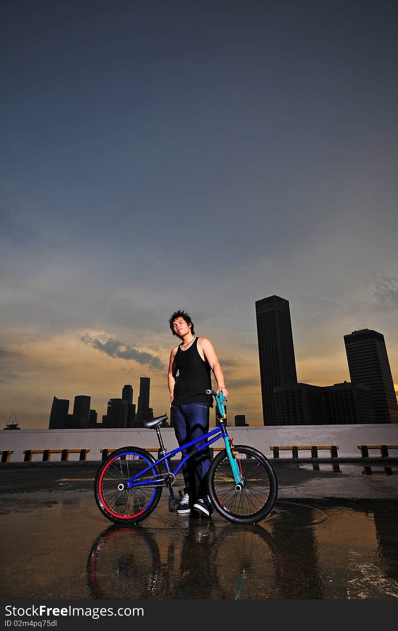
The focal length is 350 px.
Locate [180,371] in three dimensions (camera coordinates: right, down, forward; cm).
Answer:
(-24, 71, 451)

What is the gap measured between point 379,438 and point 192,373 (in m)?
11.9

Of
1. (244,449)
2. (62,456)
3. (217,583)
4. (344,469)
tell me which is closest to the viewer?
(217,583)

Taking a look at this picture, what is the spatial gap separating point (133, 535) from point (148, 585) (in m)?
1.31

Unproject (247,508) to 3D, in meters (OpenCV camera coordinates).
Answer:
(0.56, 2.24, 4.09)

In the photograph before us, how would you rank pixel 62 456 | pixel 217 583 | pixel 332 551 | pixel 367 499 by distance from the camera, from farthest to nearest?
1. pixel 62 456
2. pixel 367 499
3. pixel 332 551
4. pixel 217 583

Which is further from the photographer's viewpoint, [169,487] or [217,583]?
[169,487]

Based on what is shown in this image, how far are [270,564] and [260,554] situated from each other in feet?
0.71

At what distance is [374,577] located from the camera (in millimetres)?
2062

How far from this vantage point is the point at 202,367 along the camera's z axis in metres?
4.38

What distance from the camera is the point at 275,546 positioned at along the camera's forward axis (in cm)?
271

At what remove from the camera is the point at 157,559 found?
244cm

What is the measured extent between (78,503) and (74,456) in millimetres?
9709

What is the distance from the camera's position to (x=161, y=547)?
2729 mm

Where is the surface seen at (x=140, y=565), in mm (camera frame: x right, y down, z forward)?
(-387, 1654, 2332)

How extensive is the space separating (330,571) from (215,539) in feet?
3.45

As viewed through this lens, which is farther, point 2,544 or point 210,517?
point 210,517

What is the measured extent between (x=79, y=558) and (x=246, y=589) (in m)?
1.27

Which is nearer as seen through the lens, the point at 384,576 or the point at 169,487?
the point at 384,576

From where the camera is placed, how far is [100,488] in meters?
3.80

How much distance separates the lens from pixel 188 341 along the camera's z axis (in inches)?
183

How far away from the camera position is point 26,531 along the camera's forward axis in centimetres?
329

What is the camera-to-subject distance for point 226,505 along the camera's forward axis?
445 cm
